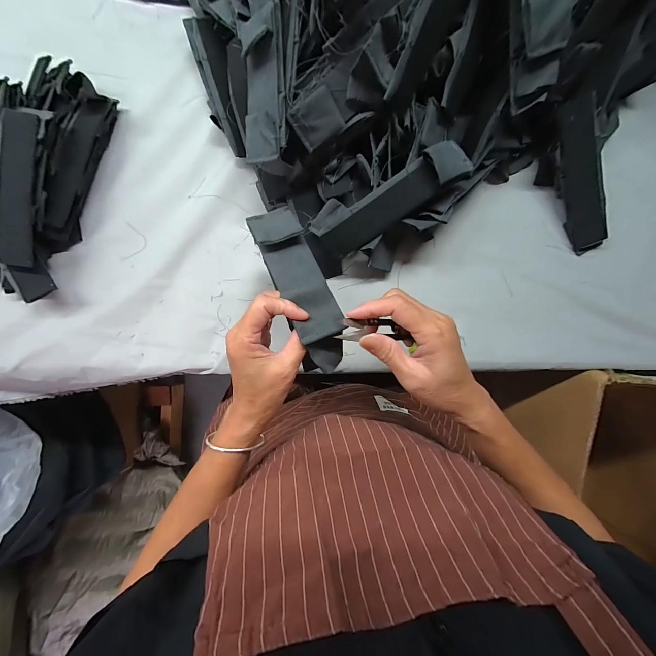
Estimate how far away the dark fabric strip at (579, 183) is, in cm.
38.8
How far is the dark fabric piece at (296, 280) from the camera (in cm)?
27.5
